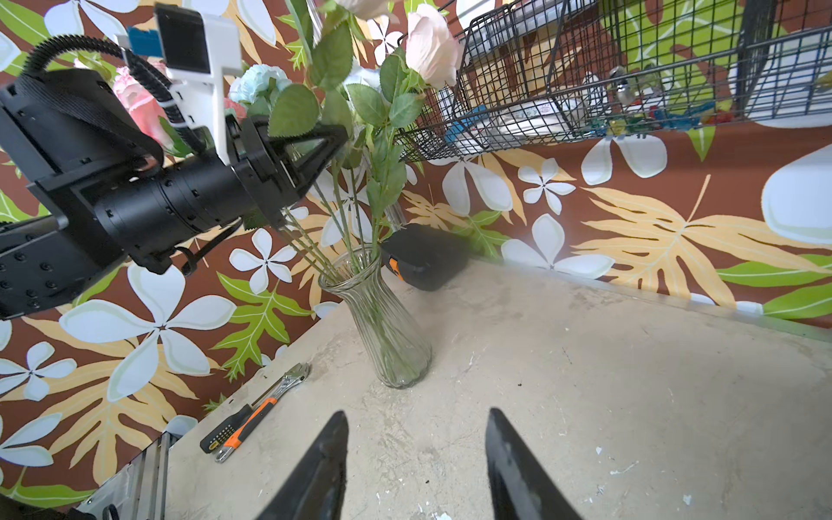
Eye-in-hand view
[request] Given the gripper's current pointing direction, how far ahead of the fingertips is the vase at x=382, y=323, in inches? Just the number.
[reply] 11.3
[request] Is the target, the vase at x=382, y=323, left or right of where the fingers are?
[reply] left
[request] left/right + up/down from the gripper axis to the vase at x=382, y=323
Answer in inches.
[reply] 2.0 to the left / 7.3 down
